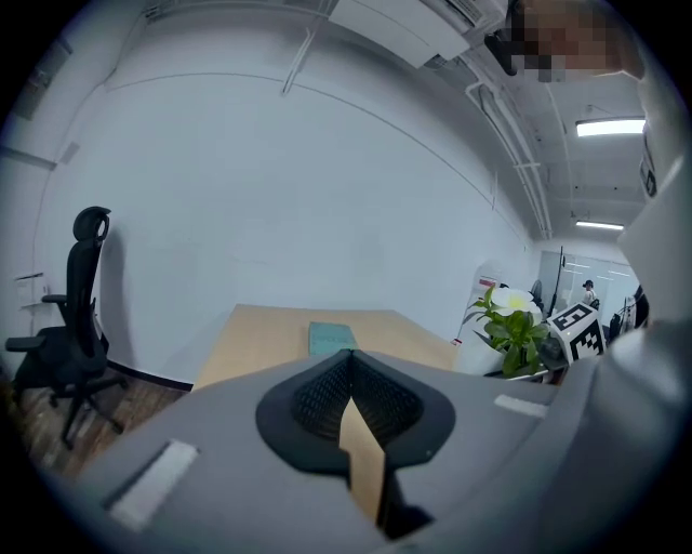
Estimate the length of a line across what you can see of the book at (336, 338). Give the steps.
Real span ≈ 16.6 cm
Edges: (308, 338), (354, 338)
Span in the image = 354 - 308 = 46 px
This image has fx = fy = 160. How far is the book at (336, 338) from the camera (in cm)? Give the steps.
Distance from the camera = focal length * real span / span in the image = 160 * 16.6 / 46 = 57.7 cm
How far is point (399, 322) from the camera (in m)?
0.90
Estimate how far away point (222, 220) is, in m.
0.68
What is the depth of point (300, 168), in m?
0.77
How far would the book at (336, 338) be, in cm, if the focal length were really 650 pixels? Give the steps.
Distance from the camera = focal length * real span / span in the image = 650 * 16.6 / 46 = 234.6 cm
